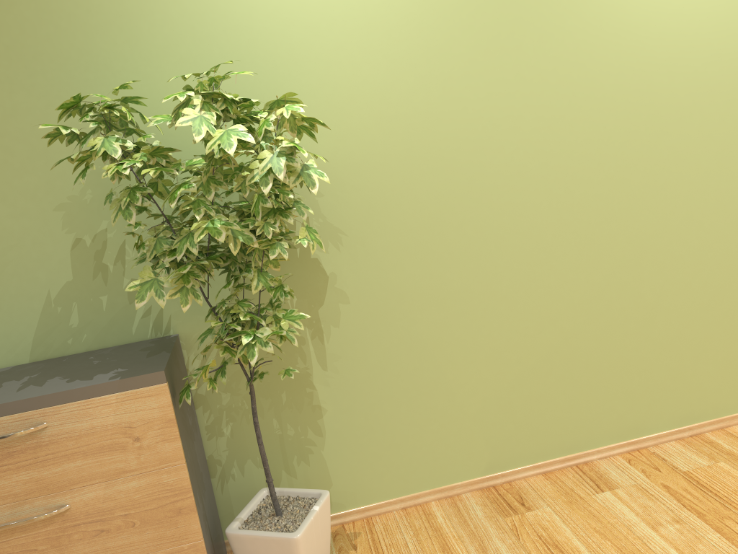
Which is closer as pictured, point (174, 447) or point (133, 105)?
point (174, 447)

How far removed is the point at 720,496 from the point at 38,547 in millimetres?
2526

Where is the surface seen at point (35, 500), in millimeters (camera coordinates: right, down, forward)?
(-1067, 714, 2046)

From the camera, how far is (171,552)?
216 centimetres

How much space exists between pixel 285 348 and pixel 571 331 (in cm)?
126

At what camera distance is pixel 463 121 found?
2589 millimetres

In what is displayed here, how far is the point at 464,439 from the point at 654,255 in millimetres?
1179

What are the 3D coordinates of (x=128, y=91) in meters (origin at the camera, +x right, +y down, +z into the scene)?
(-0.88, -0.68, 2.34)

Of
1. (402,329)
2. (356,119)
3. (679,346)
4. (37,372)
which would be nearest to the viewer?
(37,372)

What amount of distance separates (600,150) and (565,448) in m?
1.35

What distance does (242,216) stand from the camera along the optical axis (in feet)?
7.08

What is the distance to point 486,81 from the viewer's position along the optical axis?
8.47 ft

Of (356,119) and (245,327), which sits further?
(356,119)

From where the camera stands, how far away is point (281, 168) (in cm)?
190

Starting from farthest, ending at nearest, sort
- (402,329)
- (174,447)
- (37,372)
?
(402,329)
(37,372)
(174,447)

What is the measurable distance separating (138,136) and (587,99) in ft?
5.94

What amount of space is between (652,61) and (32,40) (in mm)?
2427

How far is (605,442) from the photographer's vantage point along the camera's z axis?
2976 mm

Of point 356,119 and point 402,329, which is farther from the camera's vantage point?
point 402,329

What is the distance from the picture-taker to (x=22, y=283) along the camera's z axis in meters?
2.38

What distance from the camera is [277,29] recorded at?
2396 mm

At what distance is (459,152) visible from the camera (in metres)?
2.61

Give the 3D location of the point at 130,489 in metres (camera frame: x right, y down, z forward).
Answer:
(-0.78, 0.70, 2.10)
